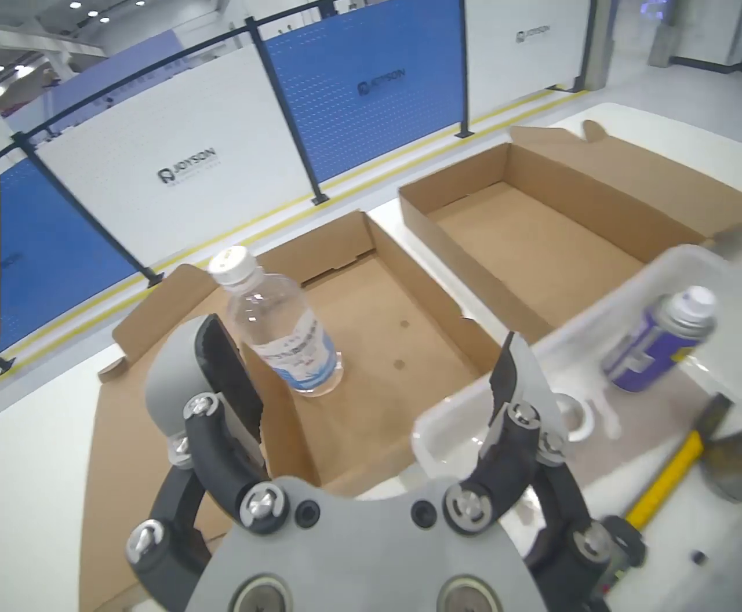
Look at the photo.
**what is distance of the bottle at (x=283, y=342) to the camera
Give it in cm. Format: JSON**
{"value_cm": 23.3}

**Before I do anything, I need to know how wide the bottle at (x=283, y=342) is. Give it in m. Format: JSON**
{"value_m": 0.062}

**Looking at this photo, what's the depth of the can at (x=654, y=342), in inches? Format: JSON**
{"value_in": 7.7}

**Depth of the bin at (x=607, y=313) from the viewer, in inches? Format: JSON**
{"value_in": 8.3}

